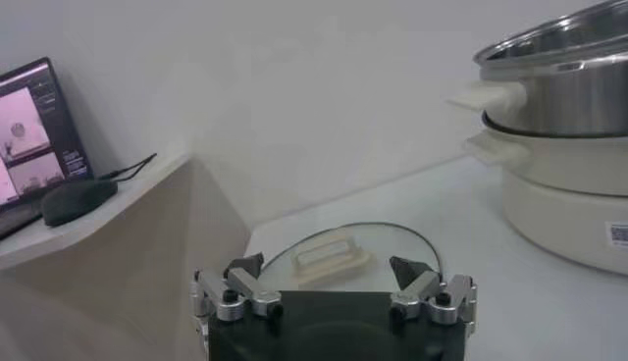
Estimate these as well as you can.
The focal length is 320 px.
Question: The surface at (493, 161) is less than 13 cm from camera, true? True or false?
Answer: false

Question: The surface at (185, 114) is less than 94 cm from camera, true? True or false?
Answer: true

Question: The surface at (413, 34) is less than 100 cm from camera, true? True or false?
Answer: true

